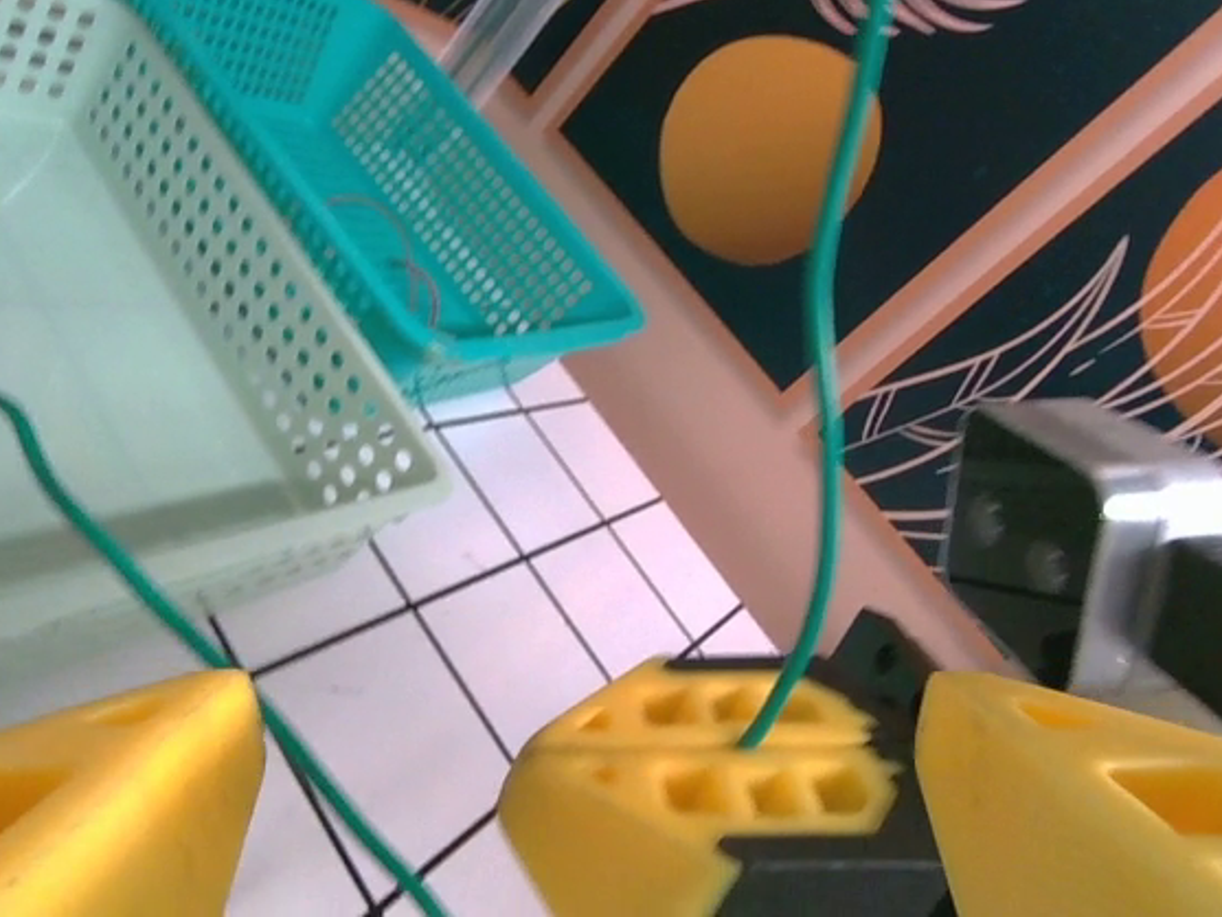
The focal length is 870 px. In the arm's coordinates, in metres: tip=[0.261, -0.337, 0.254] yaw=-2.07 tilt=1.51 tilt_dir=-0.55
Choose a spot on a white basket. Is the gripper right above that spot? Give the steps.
White basket: pixel (86, 257)
Where the gripper would land: below the image
Error right in the image ≈ -0.136 m
Error up in the image ≈ 0.342 m
Image right, in the arm's axes = (cos(yaw), sin(yaw)) = (cos(-2.07), sin(-2.07)) = (-0.479, -0.878)
Image up, in the arm's axes = (-sin(yaw), cos(yaw)) = (0.878, -0.479)
Move = error right × image right + error up × image up = -0.136 × (-0.479, -0.878) + 0.342 × (0.878, -0.479) = (0.365, -0.044) m
Target = tip + move = (0.261, -0.337) + (0.365, -0.044) = (0.626, -0.381) m
Distance to move = √(0.365² + (-0.044)²) = 0.368 m
Lined up (within 0.02 m)? 0.368 ≥ 0.02, so no
